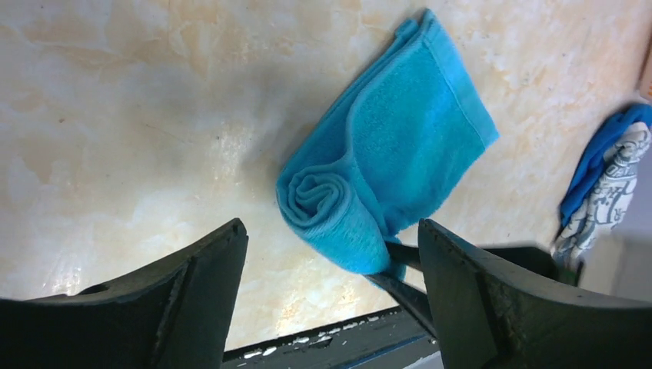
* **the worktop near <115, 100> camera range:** 0.14 metres
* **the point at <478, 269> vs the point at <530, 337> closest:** The point at <530, 337>
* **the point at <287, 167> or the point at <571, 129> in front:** The point at <287, 167>
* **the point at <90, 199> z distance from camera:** 0.15 metres
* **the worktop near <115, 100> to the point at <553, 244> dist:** 0.74 metres
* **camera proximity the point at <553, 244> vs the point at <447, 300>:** The point at <447, 300>
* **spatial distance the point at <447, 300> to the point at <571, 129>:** 0.44 metres
